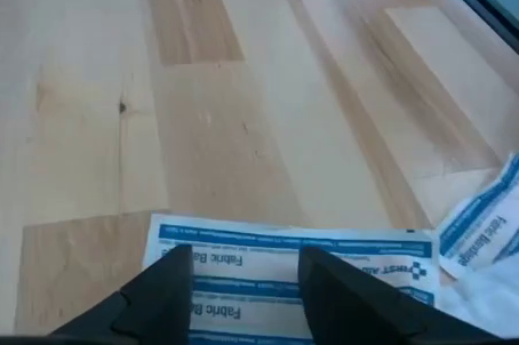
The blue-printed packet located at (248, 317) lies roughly 15 millimetres from the fingertips.
